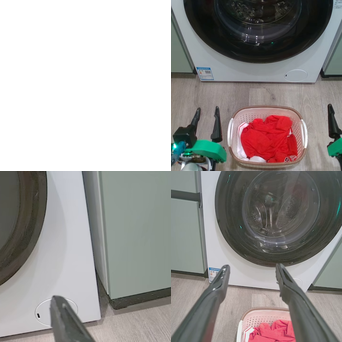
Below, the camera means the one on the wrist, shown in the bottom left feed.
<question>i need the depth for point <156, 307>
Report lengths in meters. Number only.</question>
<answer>0.75</answer>
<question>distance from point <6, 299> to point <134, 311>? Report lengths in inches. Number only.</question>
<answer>15</answer>
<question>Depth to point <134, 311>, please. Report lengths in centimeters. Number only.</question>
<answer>75</answer>
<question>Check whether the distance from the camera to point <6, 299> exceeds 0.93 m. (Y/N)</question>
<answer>N.</answer>
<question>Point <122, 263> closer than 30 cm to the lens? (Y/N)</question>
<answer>N.</answer>
